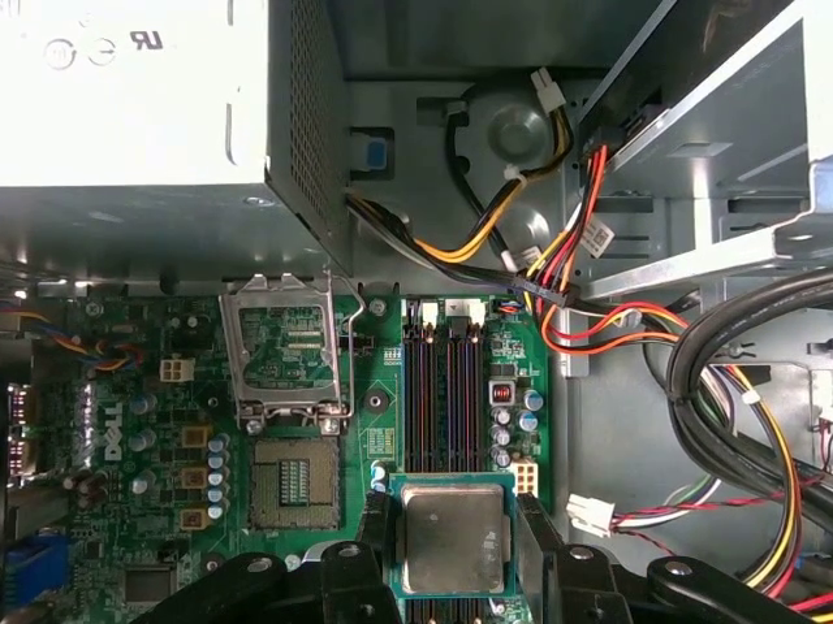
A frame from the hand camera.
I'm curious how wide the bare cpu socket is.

1.5 inches

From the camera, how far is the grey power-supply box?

3.9 inches

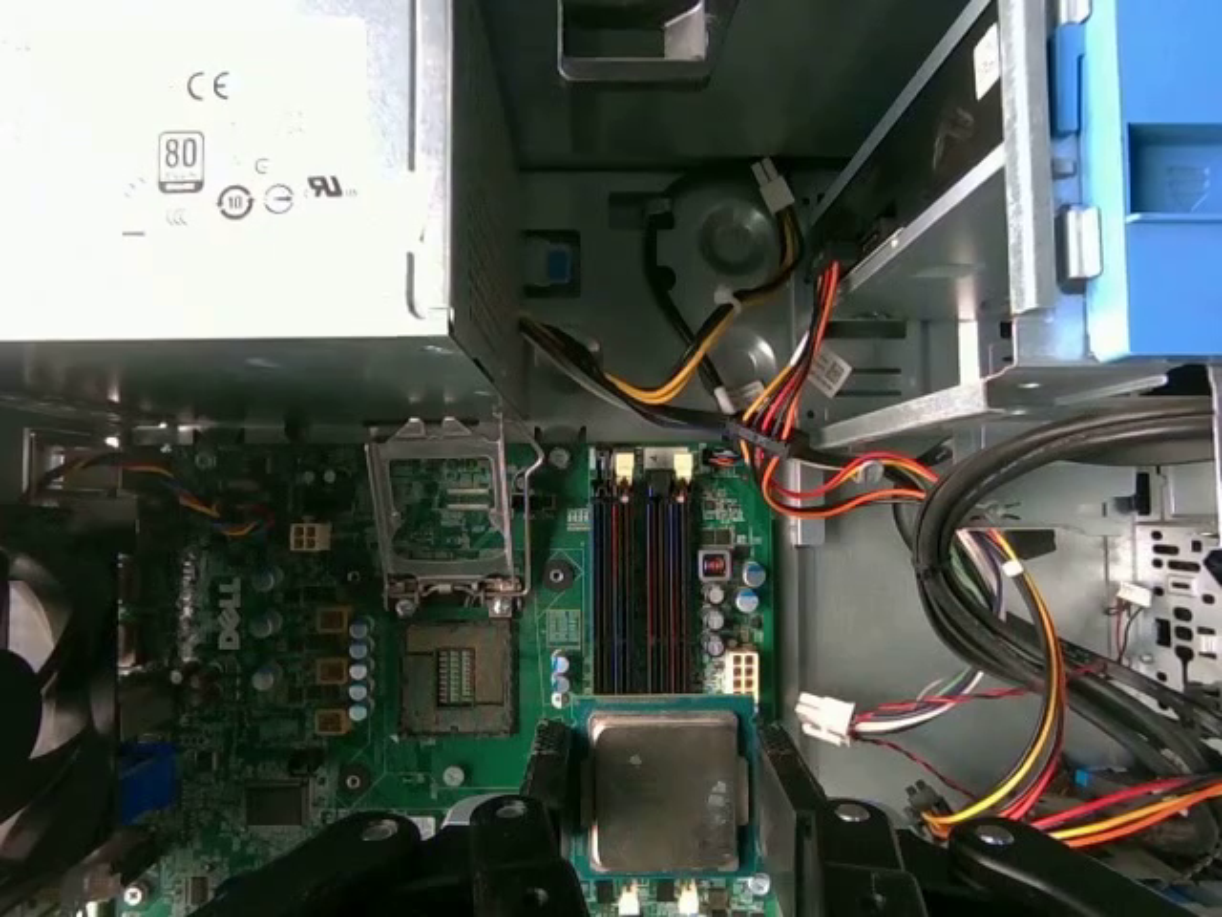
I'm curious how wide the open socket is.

1.6 inches

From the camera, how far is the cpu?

5.8 inches

